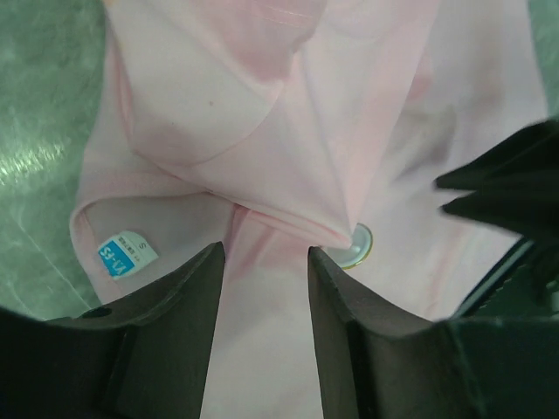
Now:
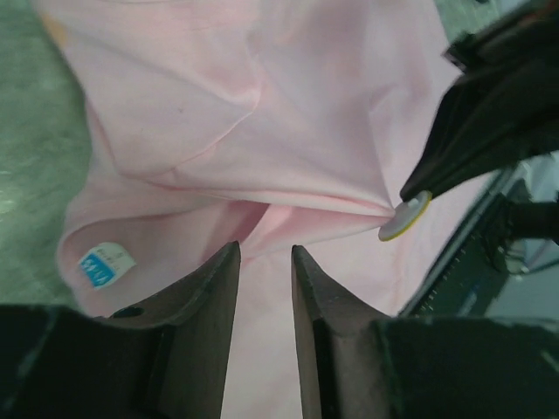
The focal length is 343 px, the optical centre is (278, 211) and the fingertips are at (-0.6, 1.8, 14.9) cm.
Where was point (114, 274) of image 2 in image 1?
[134, 265]
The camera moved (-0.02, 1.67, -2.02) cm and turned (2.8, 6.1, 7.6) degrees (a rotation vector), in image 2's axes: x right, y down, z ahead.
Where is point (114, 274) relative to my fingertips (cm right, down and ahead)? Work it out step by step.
In image 1: (134, 265)
Lens distortion: small
With the camera's turn undone = (134, 265) rotated by (-2.8, -6.1, -7.6) degrees = (97, 308)
Parallax in y = 308 - 274 = 34 px
Pixels from centre = 308 - 211 = 97 px
Depth = (focal length × move down - pixels from centre × move ahead) / parallax = (343 × 1.67 - 97 × (-2.02)) / 34 = (572.81 - (-195.94)) / 34 = 768.75 / 34 = 22.6 cm
Right of the camera = (x - centre x) × depth / focal length = (114 - 278) × 22.6 / 343 = -10.8 cm
Down from the camera = (y - centre y) × depth / focal length = (274 - 211) × 22.6 / 343 = 4.2 cm
Offset = (right, down, depth) - fingertips = (-10.8, 4.2, 22.6) - (-0.6, 1.8, 14.9) = (-10.2, 2.4, 7.7) cm
Is that point where the fingertips would close? no
